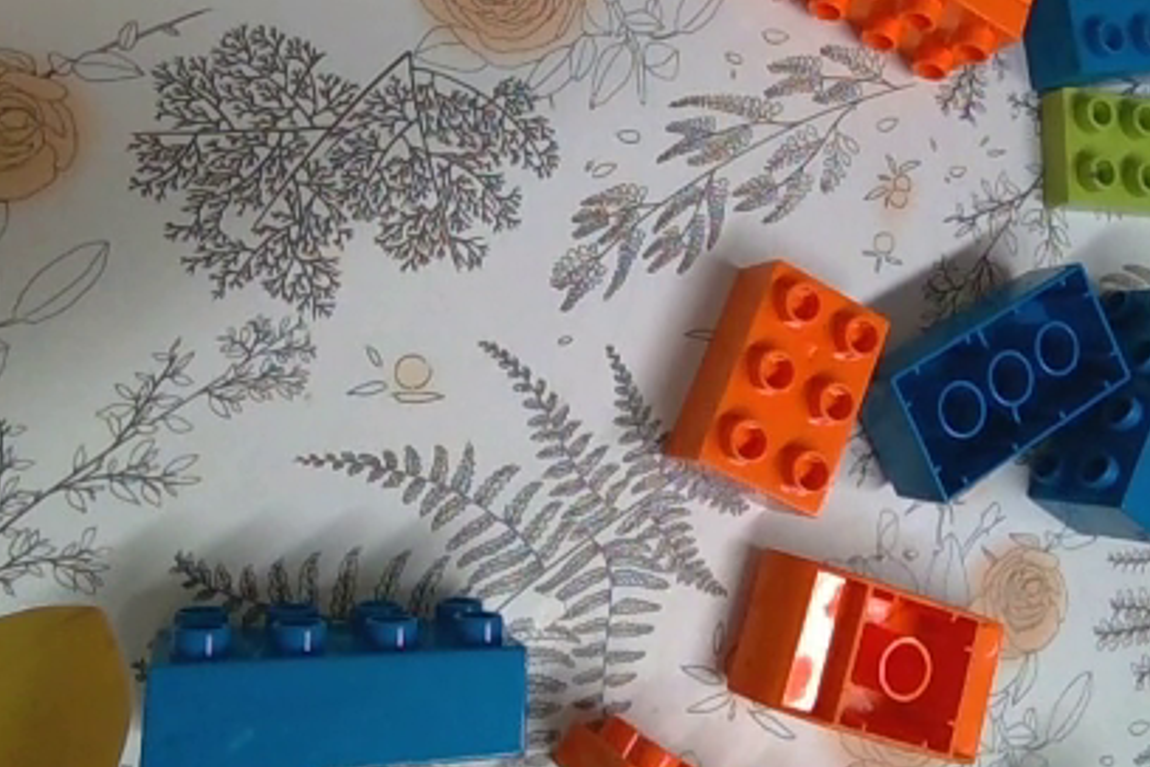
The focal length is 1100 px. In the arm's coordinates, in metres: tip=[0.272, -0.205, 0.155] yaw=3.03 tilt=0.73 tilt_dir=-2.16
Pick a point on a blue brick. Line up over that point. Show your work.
Blue brick: pixel (331, 692)
Going straight down, the gripper lands at: (403, 537)
Gap right in the picture ~ -0.017 m
Gap up in the picture ~ -0.023 m
Picture right, in the arm's axes = (cos(yaw), sin(yaw)) = (cos(3.03), sin(3.03)) = (-0.994, 0.111)
Picture up, in the arm's axes = (-sin(yaw), cos(yaw)) = (-0.111, -0.994)
Move = gap right * picture right + gap up * picture up = -0.017 * (-0.994, 0.111) + (-0.023) * (-0.111, -0.994) = (0.019, 0.021) m
New position = tip + move = (0.272, -0.205) + (0.019, 0.021) = (0.291, -0.184) m
Distance to move = sqrt(0.019**2 + 0.021**2) = 0.028 m
Already lined up (within 0.02 m)? 0.028 >= 0.02, so no
